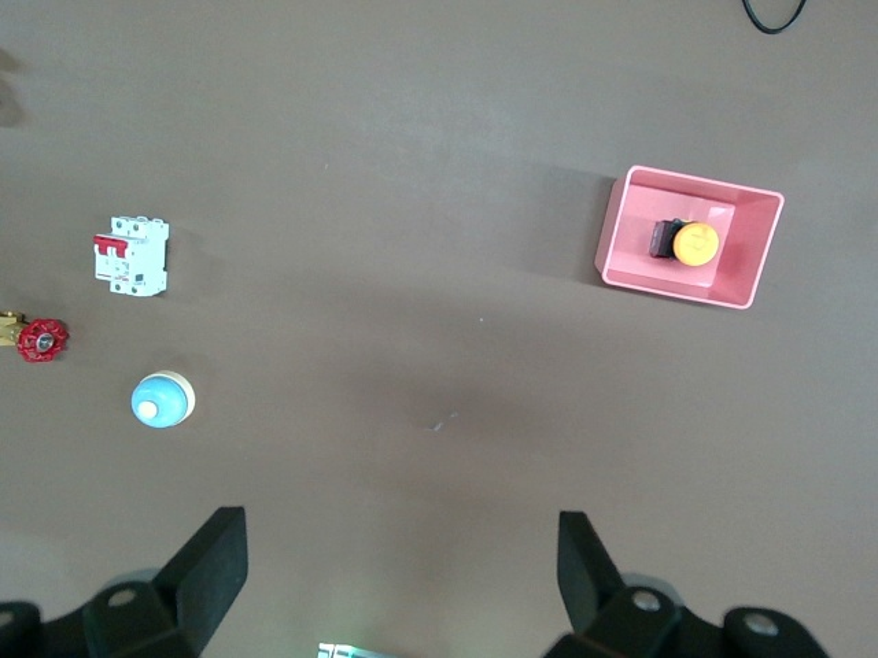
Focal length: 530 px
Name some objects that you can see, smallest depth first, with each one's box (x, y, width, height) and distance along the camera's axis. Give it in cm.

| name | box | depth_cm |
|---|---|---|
| yellow push button | [674, 222, 45, 44] | 47.7 |
| white circuit breaker | [93, 217, 76, 79] | 52.6 |
| pink plastic bin | [595, 166, 188, 142] | 52.6 |
| brass valve | [0, 311, 69, 51] | 57.4 |
| blue and white bottle | [132, 370, 64, 59] | 57.9 |

